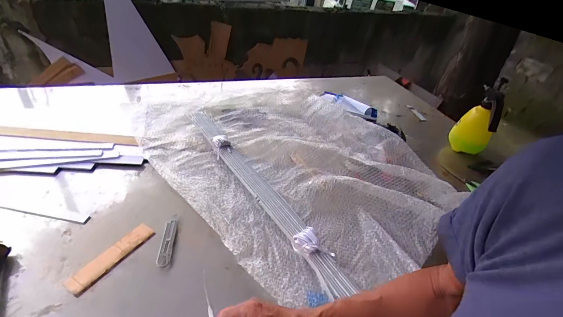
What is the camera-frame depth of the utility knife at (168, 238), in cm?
71.7
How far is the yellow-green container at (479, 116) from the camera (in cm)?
109.3
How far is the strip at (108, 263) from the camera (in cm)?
66.3
